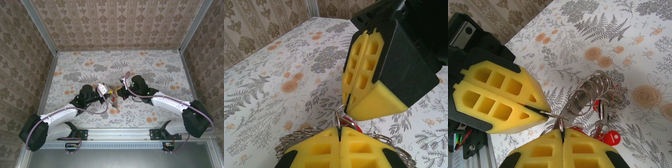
How far does pixel [653, 27] lie from the point of view of this shot?
Approximately 27.9 cm

how far between pixel [656, 8] and pixel [523, 98]
Approximately 35.9 cm

Pixel [650, 50] is how far from the camera?
Approximately 25.7 cm

How far into the scene is pixel [656, 8], counting from the camera?
Approximately 29.9 cm

Relative to the camera, is pixel [636, 34] farther off than pixel [472, 61]? Answer yes or no.
Yes

camera to pixel [523, 98] distance pls
Approximately 9.7 cm

What's the straight distance from pixel [636, 34] over to pixel [472, 61]?
Approximately 30.8 cm

How far away does pixel [609, 28] sit from the point where this was shot?
Approximately 33.3 cm

